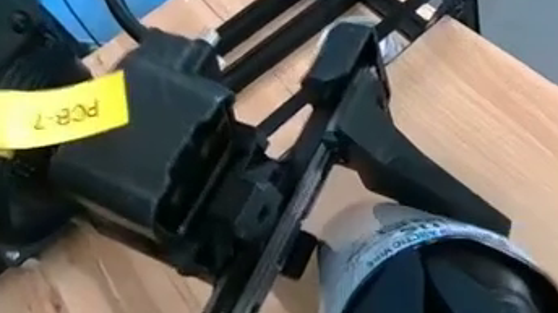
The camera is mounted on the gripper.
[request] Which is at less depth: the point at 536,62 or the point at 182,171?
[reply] the point at 182,171
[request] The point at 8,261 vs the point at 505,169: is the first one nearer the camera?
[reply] no
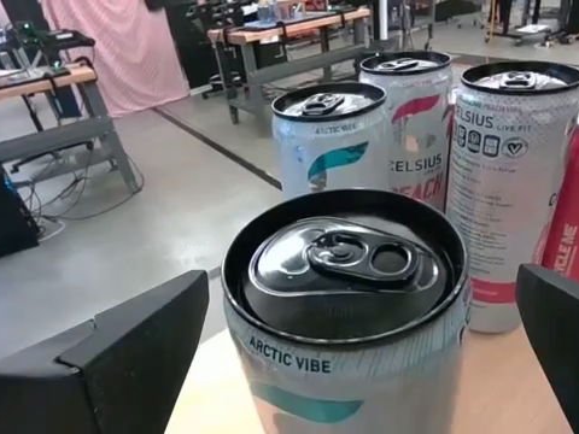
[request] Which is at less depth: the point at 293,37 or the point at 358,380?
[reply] the point at 358,380
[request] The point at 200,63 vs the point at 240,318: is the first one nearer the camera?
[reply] no
